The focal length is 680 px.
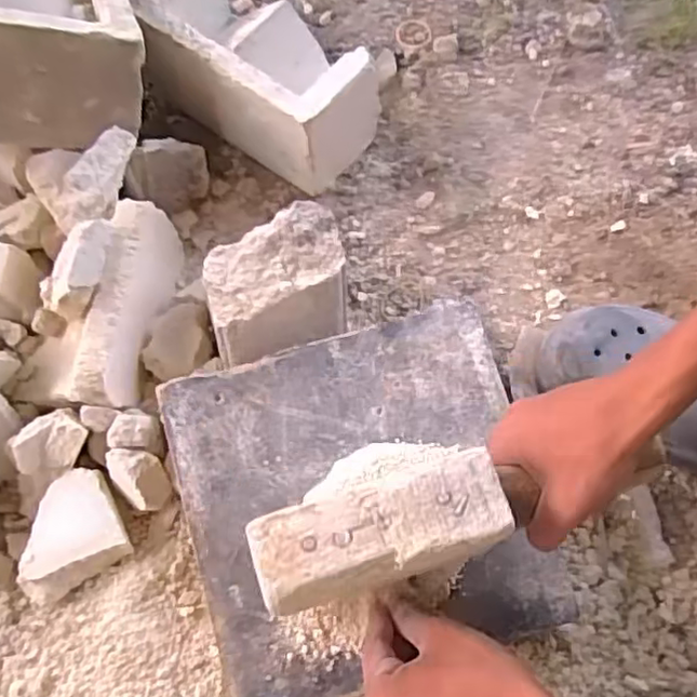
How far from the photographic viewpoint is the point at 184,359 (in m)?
0.566

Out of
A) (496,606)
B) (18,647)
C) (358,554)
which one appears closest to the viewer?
(358,554)

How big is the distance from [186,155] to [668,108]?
46.6cm

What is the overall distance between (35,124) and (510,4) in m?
0.477

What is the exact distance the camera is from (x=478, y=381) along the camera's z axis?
49.7cm

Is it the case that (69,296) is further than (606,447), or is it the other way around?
(69,296)

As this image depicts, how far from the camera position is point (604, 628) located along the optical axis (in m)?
0.463

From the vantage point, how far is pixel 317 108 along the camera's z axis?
0.590 m

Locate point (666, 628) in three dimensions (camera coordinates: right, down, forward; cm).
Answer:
(24.9, 21.9, 48.7)

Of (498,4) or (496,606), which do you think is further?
(498,4)

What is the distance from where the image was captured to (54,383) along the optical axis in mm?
559

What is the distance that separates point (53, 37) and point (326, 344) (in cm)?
30.0

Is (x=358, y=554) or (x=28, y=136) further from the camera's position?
(x=28, y=136)

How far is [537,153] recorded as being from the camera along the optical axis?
2.206ft

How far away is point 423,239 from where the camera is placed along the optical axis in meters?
0.650

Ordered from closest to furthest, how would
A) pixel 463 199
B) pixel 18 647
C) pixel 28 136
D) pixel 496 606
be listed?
pixel 496 606
pixel 18 647
pixel 28 136
pixel 463 199

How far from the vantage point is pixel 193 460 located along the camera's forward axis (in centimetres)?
48.3

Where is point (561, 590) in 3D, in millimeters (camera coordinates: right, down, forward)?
(148, 168, 441)

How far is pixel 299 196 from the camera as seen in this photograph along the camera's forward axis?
682 millimetres

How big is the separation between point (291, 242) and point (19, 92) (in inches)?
9.26

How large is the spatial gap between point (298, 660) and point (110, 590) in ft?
0.492

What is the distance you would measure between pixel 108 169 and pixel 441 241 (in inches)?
11.32

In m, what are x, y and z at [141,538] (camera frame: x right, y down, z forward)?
(-0.154, 0.145, 0.516)
